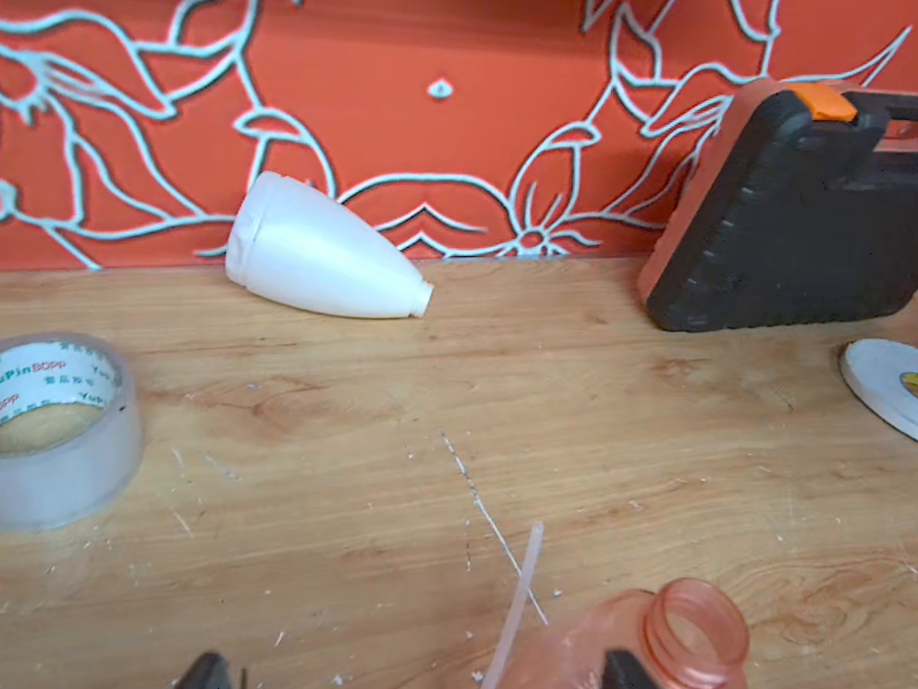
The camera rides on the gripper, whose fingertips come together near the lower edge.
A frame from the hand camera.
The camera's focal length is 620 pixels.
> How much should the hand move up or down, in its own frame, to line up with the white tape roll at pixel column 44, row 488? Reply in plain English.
Go 108 mm down.
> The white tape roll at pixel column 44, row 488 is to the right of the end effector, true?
No.
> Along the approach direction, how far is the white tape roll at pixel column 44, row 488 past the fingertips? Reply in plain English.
Estimated 168 mm.
